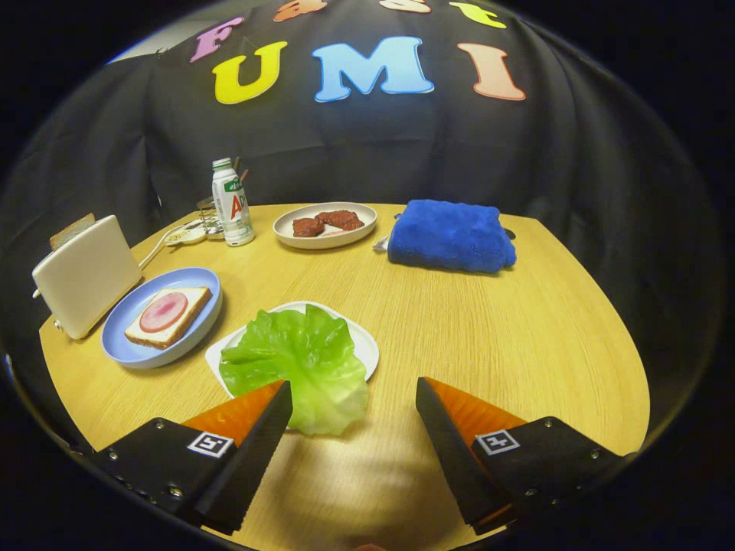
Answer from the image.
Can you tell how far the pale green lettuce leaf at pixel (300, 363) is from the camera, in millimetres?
152

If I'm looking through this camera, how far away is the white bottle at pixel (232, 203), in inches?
16.8

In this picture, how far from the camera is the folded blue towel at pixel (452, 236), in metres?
0.354

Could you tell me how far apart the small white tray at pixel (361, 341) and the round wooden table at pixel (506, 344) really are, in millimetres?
153

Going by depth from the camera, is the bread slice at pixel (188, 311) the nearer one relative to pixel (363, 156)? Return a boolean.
true

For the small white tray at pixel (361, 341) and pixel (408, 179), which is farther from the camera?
pixel (408, 179)

